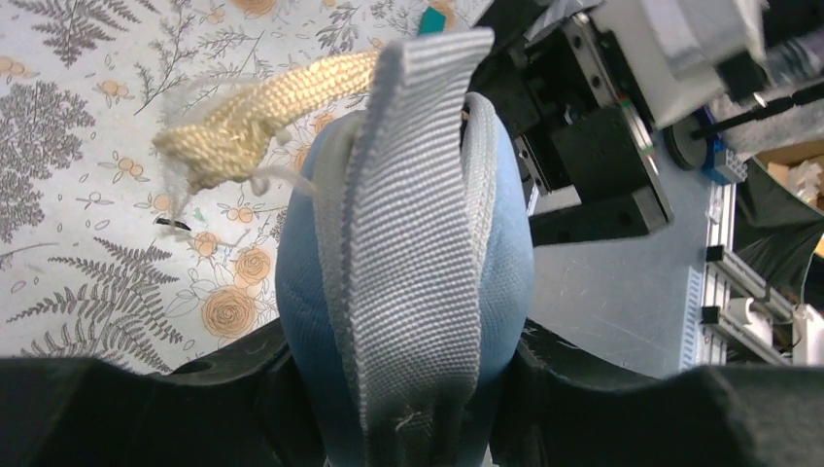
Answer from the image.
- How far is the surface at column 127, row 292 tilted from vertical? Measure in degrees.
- 90 degrees
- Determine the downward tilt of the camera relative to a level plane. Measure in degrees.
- 59 degrees
